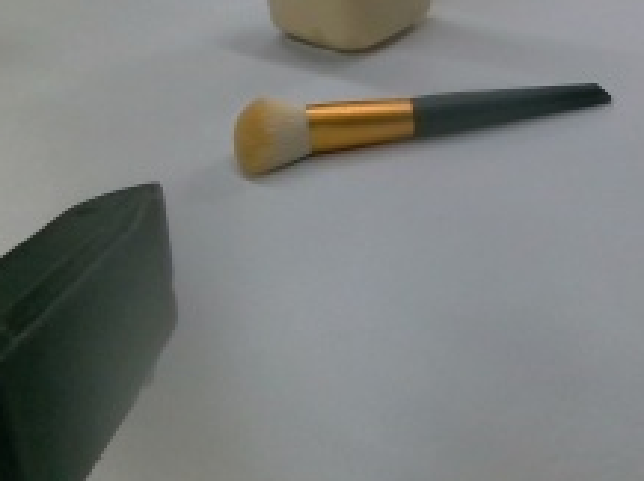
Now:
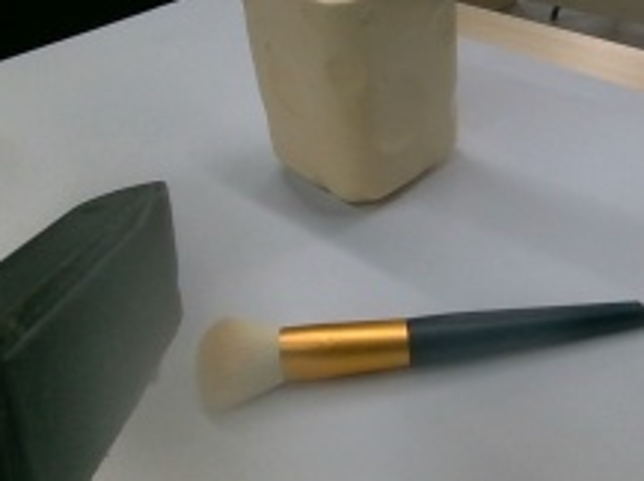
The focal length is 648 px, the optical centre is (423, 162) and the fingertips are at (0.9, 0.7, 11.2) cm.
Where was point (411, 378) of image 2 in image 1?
[414, 146]
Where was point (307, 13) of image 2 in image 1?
out of view
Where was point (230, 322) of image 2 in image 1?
[262, 100]
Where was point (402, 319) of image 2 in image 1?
[405, 98]
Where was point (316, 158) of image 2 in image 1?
[313, 10]
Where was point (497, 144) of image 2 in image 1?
[468, 11]
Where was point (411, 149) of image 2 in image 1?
[396, 2]
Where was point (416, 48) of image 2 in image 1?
out of view
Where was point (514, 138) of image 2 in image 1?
[482, 6]
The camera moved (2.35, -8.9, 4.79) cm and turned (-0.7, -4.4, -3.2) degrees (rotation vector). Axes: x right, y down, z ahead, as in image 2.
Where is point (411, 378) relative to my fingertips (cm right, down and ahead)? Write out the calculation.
Match in image 1: (414, 146)
Lens distortion: small
Without the rotation = (414, 146) rotated by (0.7, 4.4, 3.2) degrees = (465, 139)
Disparity in y = 139 - 378 = -239 px
Pixels from centre = 139 - 162 = -23 px
Depth = (focal length · move down - pixels from centre · move ahead) / disparity = (648 · (-8.9) - (-23) · 4.79) / (-239) = (-5767.2 - (-110.17)) / (-239) = -5657.03 / (-239) = 23.7 cm
Right of the camera = (x - centre x) · depth / focal length = (411 - 423) · 23.7 / 648 = -0.4 cm
Down from the camera = (y - centre y) · depth / focal length = (378 - 162) · 23.7 / 648 = 7.9 cm
From the fingertips = (right, down, depth) - fingertips = (-0.4, 7.9, 23.7) - (0.9, 0.7, 11.2) = (-1.3, 7.2, 12.5) cm
Between the fingers? no
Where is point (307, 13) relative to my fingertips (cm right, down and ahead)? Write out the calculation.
Match in image 1: out of view, so can't triangulate
Estimated depth ≈ 26.1 cm
Right of the camera = (x - centre x) · depth / focal length = (307 - 423) · 26.1 / 648 = -4.7 cm
Down from the camera = (y - centre y) · depth / focal length = (13 - 162) · 26.1 / 648 = -6.0 cm
From the fingertips = (right, down, depth) - fingertips = (-4.7, -6.0, 26.1) - (0.9, 0.7, 11.2) = (-5.6, -6.7, 14.9) cm
Between the fingers? no
